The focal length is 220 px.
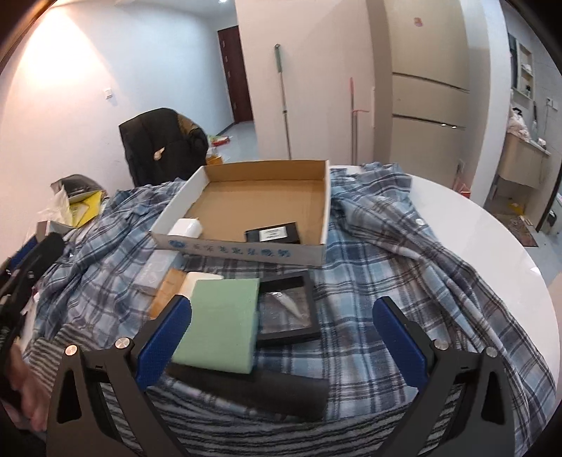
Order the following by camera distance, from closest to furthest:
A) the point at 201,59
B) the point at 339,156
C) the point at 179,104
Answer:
the point at 339,156 → the point at 179,104 → the point at 201,59

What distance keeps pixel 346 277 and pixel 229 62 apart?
182.48 inches

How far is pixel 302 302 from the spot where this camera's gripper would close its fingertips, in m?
0.09

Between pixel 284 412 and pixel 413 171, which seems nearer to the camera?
pixel 284 412

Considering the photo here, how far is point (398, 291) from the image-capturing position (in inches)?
8.06

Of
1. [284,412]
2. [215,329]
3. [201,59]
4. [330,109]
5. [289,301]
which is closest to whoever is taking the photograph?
[284,412]

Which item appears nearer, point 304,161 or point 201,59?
point 304,161

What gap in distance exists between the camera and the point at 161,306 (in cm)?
18.3

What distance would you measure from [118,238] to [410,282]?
471mm

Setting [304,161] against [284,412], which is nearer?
[284,412]

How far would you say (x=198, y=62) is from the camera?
2.46 m

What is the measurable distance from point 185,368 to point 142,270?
15.3cm

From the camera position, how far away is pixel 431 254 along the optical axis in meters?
0.20

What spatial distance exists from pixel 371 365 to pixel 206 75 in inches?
159.98

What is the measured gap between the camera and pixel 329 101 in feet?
4.43

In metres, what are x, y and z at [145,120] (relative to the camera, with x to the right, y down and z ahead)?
(-0.938, -0.797, 1.131)

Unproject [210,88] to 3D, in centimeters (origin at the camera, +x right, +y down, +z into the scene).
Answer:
(-121.1, -254.5, 299.5)

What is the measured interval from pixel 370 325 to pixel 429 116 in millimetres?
1274

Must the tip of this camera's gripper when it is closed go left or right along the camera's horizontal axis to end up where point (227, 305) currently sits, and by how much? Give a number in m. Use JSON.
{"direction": "left", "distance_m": 0.051}

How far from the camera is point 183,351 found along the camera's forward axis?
157 millimetres

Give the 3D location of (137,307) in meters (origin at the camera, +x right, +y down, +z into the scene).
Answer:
(-0.180, 0.092, 0.219)

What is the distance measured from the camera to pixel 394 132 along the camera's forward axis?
3.313ft

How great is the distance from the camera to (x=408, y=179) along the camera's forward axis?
0.31 m

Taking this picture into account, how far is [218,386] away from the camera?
144mm

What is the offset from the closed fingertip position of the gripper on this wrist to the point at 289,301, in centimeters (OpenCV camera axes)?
(0.8, 3.1, 8.1)

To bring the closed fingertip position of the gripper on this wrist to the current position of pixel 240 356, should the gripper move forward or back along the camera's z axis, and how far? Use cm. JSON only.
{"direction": "forward", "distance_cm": 2.6}

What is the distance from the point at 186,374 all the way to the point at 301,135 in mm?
1707
